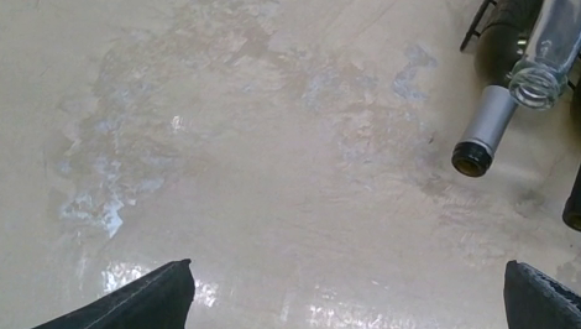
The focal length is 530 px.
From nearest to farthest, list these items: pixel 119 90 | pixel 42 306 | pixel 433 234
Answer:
1. pixel 42 306
2. pixel 433 234
3. pixel 119 90

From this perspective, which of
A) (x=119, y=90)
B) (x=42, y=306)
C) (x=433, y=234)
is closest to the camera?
(x=42, y=306)

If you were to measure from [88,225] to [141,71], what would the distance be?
0.417 feet

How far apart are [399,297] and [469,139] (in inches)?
5.08

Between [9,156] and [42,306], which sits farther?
[9,156]

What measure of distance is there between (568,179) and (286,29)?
277 millimetres

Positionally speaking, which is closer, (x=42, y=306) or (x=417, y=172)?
(x=42, y=306)

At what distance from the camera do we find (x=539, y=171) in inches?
17.05

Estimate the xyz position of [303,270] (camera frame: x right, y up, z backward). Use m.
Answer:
(0.011, -0.078, -0.394)

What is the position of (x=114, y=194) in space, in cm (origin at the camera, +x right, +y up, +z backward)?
(-12.5, -2.3, -40.8)

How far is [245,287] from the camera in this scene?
0.388 meters

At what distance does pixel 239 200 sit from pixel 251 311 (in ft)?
0.269

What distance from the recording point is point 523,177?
0.430 metres

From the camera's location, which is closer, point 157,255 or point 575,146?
point 157,255

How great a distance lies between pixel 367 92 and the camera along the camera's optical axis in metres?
0.449

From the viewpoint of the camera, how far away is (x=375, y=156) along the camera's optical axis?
42.9cm

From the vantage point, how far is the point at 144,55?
0.449 meters

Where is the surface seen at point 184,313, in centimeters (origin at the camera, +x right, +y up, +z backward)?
(-2.8, -4.0, -14.7)

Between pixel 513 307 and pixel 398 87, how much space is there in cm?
34.2

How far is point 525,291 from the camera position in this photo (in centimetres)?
12.0

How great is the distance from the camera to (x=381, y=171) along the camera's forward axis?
42.5 centimetres

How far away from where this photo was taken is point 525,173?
43.1 cm

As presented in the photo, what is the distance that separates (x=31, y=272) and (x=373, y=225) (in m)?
0.241
